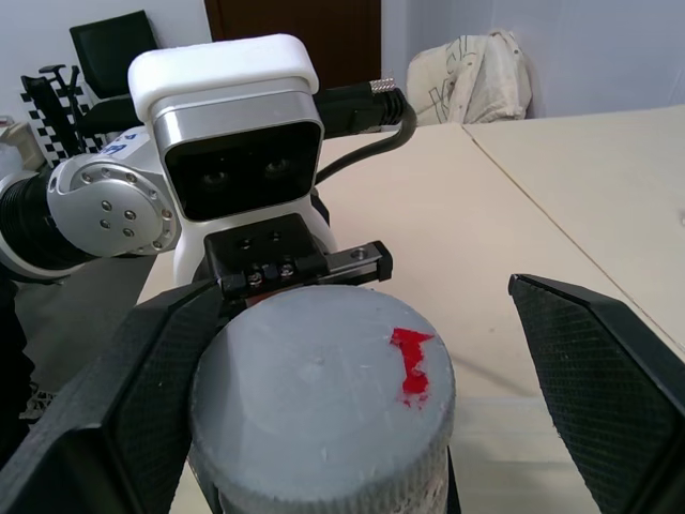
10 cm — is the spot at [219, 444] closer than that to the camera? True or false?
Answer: True.
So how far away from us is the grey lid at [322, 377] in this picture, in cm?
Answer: It's roughly 7.5 cm from the lens.
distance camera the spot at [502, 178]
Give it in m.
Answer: Estimated at 0.517 m.
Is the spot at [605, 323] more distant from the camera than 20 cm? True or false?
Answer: False.
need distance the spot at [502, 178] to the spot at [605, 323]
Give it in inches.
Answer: I'd say 19.2 in.
